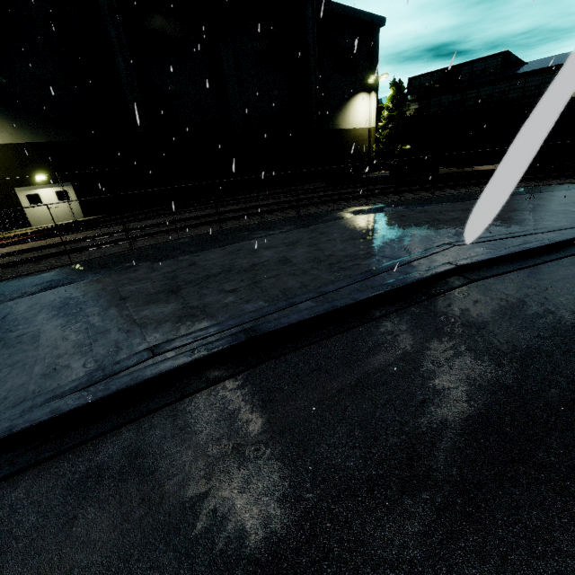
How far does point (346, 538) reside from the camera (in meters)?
2.41

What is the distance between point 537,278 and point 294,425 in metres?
6.32

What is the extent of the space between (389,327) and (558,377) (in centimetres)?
225

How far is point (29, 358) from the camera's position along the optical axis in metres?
4.87

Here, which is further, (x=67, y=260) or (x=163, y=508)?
(x=67, y=260)

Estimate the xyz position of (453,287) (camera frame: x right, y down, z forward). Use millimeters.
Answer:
(3554, -10, 6164)

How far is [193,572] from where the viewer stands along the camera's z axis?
230 centimetres

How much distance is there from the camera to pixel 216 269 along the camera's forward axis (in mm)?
8008

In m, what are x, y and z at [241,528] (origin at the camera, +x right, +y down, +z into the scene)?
(-0.41, 2.14, 2.55)

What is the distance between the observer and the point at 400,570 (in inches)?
86.7

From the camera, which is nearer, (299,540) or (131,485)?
(299,540)

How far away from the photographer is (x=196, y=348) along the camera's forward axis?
4629 mm

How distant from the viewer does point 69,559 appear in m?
2.46

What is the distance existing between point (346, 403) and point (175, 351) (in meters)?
2.77

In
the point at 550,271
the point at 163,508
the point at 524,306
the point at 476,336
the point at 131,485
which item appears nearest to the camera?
the point at 163,508

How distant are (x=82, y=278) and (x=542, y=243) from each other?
1308 cm

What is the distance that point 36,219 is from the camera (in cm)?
1930

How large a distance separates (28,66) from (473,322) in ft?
86.1

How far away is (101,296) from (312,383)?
5.83m

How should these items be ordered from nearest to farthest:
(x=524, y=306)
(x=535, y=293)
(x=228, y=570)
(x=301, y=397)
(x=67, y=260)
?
1. (x=228, y=570)
2. (x=301, y=397)
3. (x=524, y=306)
4. (x=535, y=293)
5. (x=67, y=260)

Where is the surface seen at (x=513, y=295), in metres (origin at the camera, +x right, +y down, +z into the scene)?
(4.51, 0.15, 5.73)

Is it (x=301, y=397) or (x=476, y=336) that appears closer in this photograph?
(x=301, y=397)

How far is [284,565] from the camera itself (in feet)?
7.52
